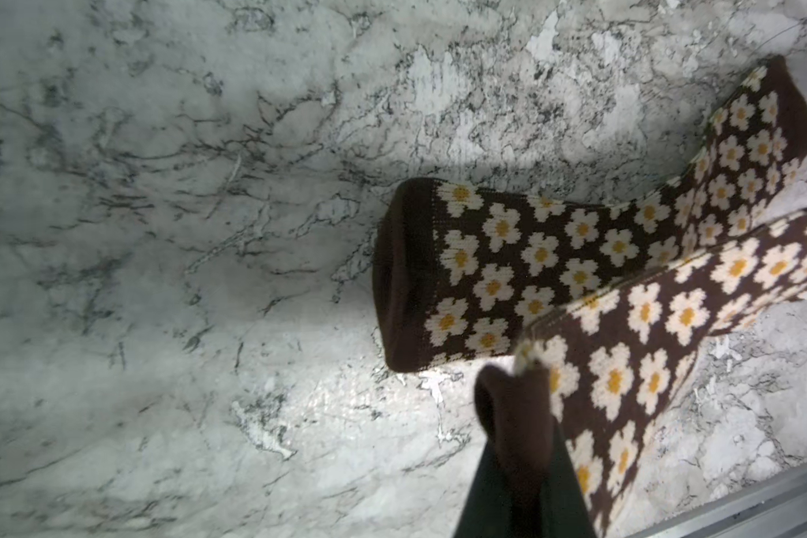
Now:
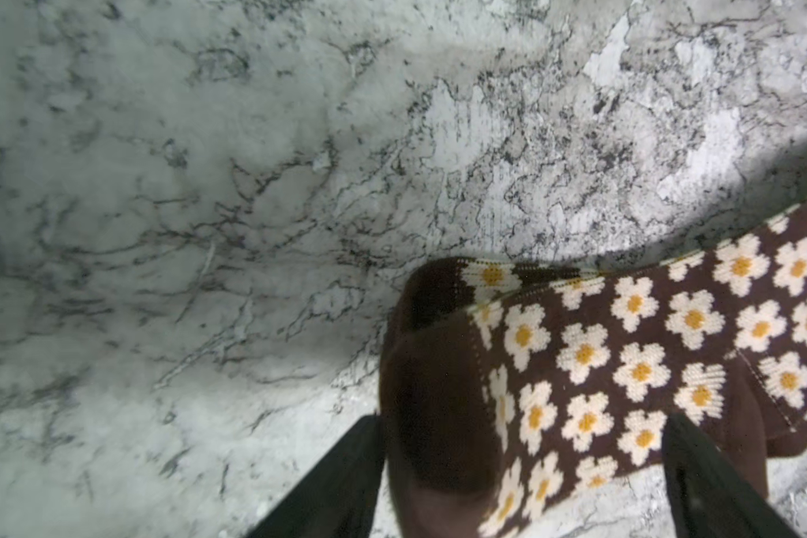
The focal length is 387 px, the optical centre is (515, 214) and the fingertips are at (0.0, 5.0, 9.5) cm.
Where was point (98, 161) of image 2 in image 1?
[150, 85]
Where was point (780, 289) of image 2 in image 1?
[677, 227]
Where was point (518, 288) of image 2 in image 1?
[481, 205]
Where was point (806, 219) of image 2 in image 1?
[690, 176]
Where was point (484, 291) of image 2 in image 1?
[455, 205]
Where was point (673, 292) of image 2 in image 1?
[608, 227]
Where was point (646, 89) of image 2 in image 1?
[572, 65]
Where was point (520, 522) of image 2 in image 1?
[466, 350]
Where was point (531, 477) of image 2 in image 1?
[477, 322]
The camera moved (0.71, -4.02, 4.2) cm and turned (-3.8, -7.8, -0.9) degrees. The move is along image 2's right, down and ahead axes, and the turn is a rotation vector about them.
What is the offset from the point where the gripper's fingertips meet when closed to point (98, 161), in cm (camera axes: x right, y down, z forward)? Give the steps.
Match in image 1: (150, 85)
Lens distortion: small
With the camera's turn undone = (150, 85) rotated by (3.8, 7.8, 0.9) degrees = (234, 67)
Shift in x = 234 - 98 = 136 px
Pixels from centre = 234 - 515 = -281 px
Depth = (focal length * move right - pixels from centre * move ahead) / shift = (387 * 0.71 - (-281) * 4.2) / 136 = (274.77 - (-1180.2)) / 136 = 1454.97 / 136 = 10.7 cm
Right of the camera = (x - centre x) * depth / focal length = (98 - 515) * 10.7 / 387 = -11.5 cm
Down from the camera = (y - centre y) * depth / focal length = (161 - 214) * 10.7 / 387 = -1.5 cm
From the fingertips = (right, down, depth) - fingertips = (-11.5, -1.5, 10.7) - (0.0, 5.0, 9.5) = (-11.5, -6.5, 1.2) cm
If I closed now, would that point be between the fingertips? no
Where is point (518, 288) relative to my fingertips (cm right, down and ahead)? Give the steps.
Match in image 1: (481, 205)
Lens distortion: small
With the camera's turn undone = (481, 205) rotated by (3.8, 7.8, 0.9) degrees = (534, 179)
Shift in y = 179 - 288 = -109 px
Pixels from centre = 179 - 214 = -35 px
Depth = (focal length * move down - pixels from centre * move ahead) / shift = (387 * (-4.02) - (-35) * 4.2) / (-109) = (-1555.74 - (-147)) / (-109) = -1408.74 / (-109) = 12.9 cm
Right of the camera: about 0.1 cm
Down from the camera: about 2.3 cm
From the fingertips = (right, down, depth) - fingertips = (0.1, 2.3, 12.9) - (0.0, 5.0, 9.5) = (0.1, -2.7, 3.4) cm
If I closed now, would that point be between the fingertips? no
